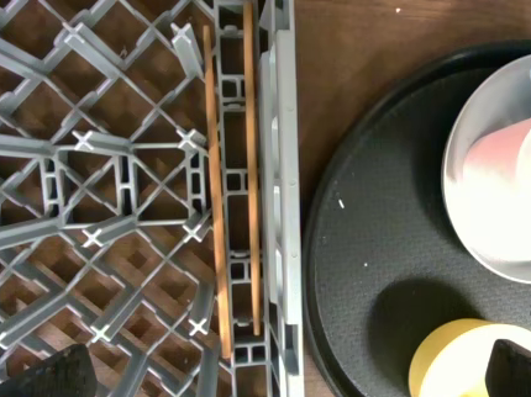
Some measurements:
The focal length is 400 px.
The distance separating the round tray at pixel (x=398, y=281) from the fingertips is 0.26 meters.
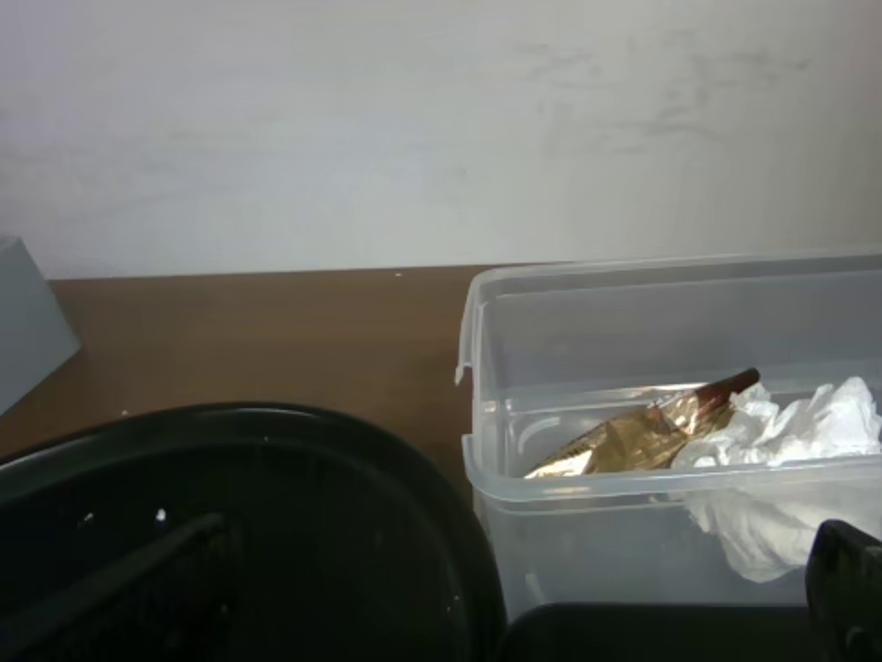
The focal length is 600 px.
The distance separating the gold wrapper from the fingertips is 0.25 meters.
